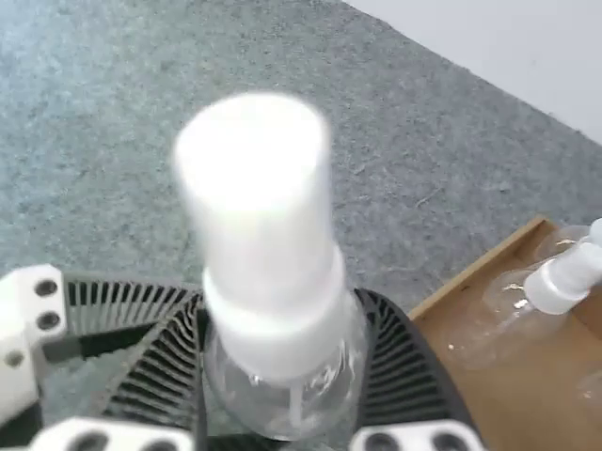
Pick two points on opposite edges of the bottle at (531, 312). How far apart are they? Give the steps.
Real span ≈ 3.7 cm
Edge pixels: (510, 271), (544, 337)
Span in the image = √((544 - 510)² + (337 - 271)²) = 74 px
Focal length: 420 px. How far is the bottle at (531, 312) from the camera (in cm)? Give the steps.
Distance = focal length · real span / span in the image = 420 · 3.7 / 74 = 21.0 cm
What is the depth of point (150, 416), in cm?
7.4
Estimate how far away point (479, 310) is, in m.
0.311
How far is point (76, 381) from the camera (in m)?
0.272
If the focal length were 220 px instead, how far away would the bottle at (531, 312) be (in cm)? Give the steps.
Distance = focal length · real span / span in the image = 220 · 3.7 / 74 = 11.0 cm
